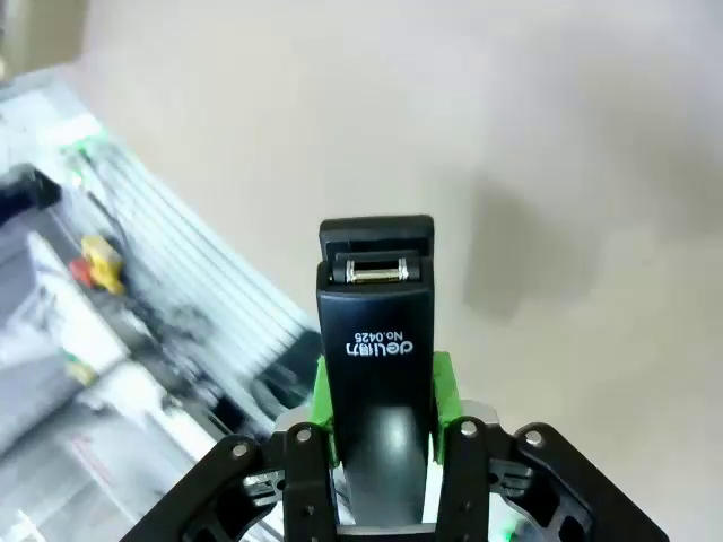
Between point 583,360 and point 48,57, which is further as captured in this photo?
point 48,57

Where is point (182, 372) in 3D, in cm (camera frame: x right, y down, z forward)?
(-35.0, 17.9, 74.1)

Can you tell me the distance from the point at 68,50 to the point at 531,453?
444mm

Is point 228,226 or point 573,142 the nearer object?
point 573,142

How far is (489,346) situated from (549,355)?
0.113ft

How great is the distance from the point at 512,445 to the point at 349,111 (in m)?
0.169

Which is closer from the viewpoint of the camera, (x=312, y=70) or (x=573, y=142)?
(x=573, y=142)

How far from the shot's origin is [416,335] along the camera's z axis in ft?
0.331

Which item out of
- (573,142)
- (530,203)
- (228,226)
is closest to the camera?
(573,142)

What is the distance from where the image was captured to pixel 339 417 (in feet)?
0.362

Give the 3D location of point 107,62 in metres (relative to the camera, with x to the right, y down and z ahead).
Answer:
(-0.222, -0.191, 0.276)

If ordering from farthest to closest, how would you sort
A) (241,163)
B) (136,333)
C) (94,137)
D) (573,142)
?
1. (136,333)
2. (94,137)
3. (241,163)
4. (573,142)

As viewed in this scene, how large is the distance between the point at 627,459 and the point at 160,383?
28.82 inches

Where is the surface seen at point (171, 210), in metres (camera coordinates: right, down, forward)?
(-0.284, -0.105, 0.566)

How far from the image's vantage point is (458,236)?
0.201 metres

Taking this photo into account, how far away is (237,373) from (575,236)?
0.614 meters

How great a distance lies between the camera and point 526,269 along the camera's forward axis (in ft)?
0.622

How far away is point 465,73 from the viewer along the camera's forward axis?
6.25 inches

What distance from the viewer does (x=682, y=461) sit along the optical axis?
181mm

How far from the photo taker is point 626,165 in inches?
5.59

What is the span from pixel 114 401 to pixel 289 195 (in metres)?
0.959

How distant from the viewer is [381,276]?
102mm

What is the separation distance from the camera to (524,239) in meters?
0.183
